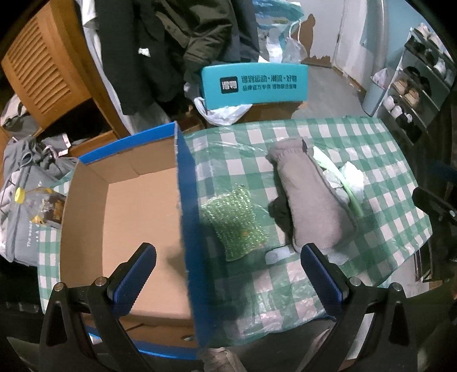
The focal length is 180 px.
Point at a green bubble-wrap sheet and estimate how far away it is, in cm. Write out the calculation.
Pixel: (236, 222)
Edge pixels: (222, 194), (250, 252)
Size in pixels = sqrt((250 - 222)^2 + (252 - 194)^2) = 64 px
Physical size ≈ 10.4 cm
Distance = focal length * physical size / size in pixels = 180 * 10.4 / 64 = 29.2 cm
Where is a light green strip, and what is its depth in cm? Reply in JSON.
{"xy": [343, 180], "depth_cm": 27.1}
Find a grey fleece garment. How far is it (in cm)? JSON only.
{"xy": [310, 195], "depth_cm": 24.4}
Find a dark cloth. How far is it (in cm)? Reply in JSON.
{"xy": [281, 213], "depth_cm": 26.8}
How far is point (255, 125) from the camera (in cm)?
36.0
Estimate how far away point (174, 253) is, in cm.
26.6
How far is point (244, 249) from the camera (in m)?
0.255
